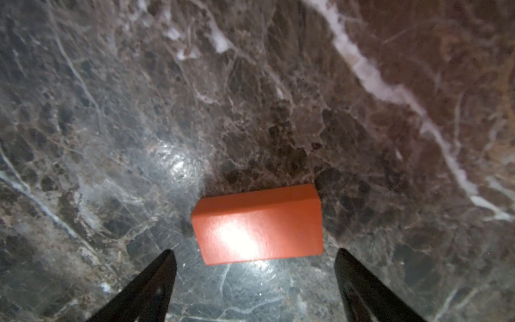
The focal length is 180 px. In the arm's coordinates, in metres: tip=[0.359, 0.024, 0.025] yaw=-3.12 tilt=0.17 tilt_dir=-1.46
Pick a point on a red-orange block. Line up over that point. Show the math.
Red-orange block: at (257, 223)
Where the gripper would land: (253, 258)
Error right in the picture ≈ 0.003 m
Error up in the picture ≈ 0.024 m
Picture right, in the arm's axes = (cos(yaw), sin(yaw)) = (cos(-3.12), sin(-3.12)) = (-1.000, -0.022)
Picture up, in the arm's axes = (-sin(yaw), cos(yaw)) = (0.022, -1.000)
Move = error right · picture right + error up · picture up = 0.003 · (-1.000, -0.022) + 0.024 · (0.022, -1.000) = (-0.002, -0.024) m
Target = tip + move = (0.359, 0.024) + (-0.002, -0.024) = (0.357, 0.000) m
Distance to move = √((-0.002)² + (-0.024)²) = 0.024 m
Already lined up (within 0.02 m)? 0.024 ≥ 0.02, so no
